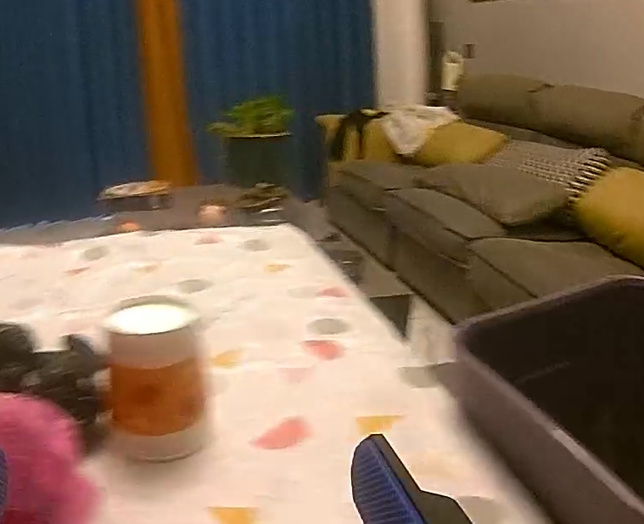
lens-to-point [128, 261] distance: 2 feet
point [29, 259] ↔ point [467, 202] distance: 6 feet
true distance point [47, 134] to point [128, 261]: 9 feet
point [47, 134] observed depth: 10 feet
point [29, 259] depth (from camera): 2 feet
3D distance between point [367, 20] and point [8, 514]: 12 feet
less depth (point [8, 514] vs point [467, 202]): point [8, 514]
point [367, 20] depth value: 11 feet
